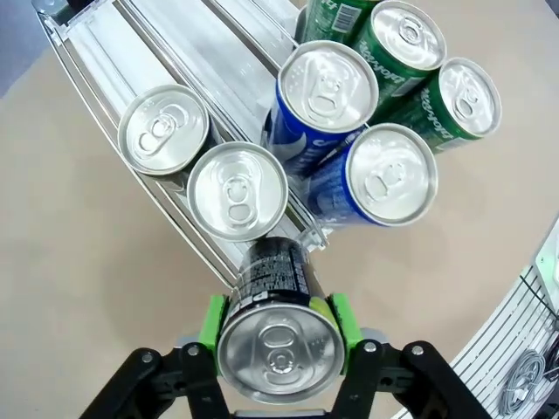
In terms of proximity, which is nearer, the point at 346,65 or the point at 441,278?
the point at 346,65

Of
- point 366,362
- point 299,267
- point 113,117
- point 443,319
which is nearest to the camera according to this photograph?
point 366,362

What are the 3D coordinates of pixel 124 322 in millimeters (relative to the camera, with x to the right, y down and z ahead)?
(-153, 108, 270)

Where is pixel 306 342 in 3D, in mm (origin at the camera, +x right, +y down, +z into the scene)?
(9, 48, 110)

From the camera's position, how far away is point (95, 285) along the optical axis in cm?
26.8

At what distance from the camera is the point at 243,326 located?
10.9 centimetres

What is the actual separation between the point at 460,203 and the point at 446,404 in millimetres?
285

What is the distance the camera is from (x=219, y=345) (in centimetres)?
10.8

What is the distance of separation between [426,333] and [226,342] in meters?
0.276

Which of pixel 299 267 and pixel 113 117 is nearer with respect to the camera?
pixel 299 267

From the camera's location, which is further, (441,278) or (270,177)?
(441,278)

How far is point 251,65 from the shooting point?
283 mm

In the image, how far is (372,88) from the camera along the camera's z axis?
0.152 meters

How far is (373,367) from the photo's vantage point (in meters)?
0.091

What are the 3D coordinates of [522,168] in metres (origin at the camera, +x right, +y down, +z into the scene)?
(0.315, -0.057, 0.322)

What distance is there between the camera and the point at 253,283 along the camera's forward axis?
13.1 cm

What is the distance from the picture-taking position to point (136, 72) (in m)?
0.273

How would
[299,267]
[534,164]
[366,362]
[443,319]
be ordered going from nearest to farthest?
[366,362] → [299,267] → [443,319] → [534,164]

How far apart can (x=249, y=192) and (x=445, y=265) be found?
25.1 cm

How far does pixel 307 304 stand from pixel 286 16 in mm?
299

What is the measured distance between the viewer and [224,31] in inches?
11.09

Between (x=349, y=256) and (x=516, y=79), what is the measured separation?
0.354m

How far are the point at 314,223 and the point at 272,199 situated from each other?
0.123 meters
